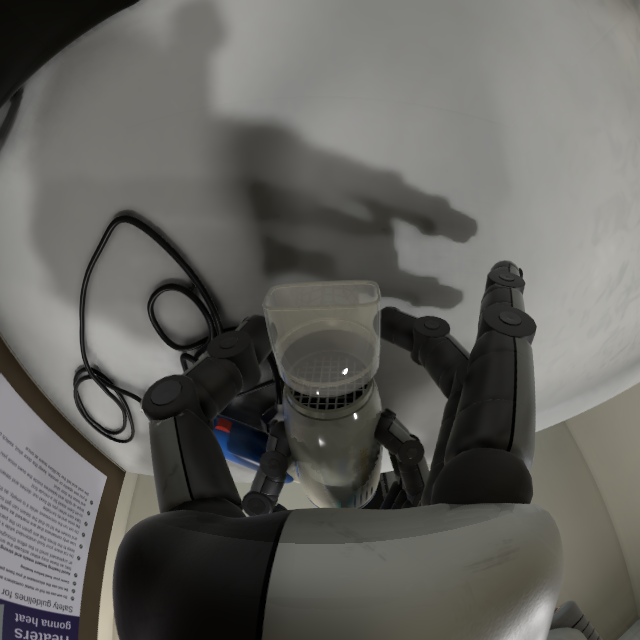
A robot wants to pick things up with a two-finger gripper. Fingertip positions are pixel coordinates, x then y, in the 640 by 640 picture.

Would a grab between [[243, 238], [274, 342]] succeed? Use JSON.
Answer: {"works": false, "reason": "blocked"}

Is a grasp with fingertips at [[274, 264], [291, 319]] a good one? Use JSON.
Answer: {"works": true}

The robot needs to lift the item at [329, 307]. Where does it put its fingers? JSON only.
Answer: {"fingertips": [[315, 257], [323, 323]]}

